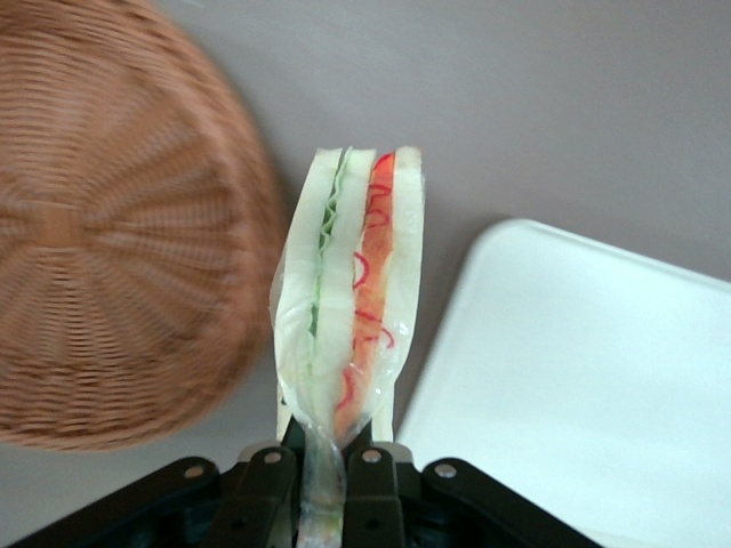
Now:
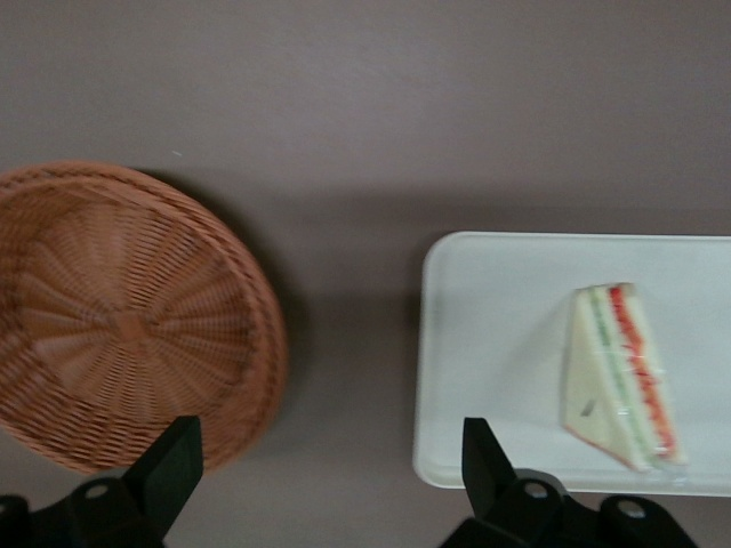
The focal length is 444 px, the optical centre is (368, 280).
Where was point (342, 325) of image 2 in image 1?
hidden
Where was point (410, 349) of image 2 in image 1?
[419, 348]
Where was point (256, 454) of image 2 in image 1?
[185, 432]
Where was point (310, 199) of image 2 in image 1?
[358, 124]
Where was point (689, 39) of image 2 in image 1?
out of view
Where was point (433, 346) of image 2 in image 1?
[448, 350]
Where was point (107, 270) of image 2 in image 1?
[46, 135]
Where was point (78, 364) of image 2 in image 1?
out of view
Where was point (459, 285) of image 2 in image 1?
[503, 286]
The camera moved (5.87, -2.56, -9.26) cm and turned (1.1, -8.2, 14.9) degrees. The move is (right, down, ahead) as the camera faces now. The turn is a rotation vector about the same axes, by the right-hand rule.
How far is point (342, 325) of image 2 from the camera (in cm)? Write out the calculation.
Same point in image 1: hidden, so can't triangulate
Estimated depth ~ 41.0 cm
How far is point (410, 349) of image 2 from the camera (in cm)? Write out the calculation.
Same point in image 1: (419, 348)
Lens distortion: small
With the camera's turn undone = (419, 348) rotated by (-1.1, 8.2, -14.9) degrees = (502, 335)
Parallax in x = 502 - 410 = 92 px
Pixels from centre = 502 - 368 = 134 px
Depth = (focal length * move right - pixels from centre * move ahead) / parallax = (444 * 5.87 - 134 * (-9.26)) / 92 = (2606.28 - (-1240.84)) / 92 = 3847.12 / 92 = 41.8 cm
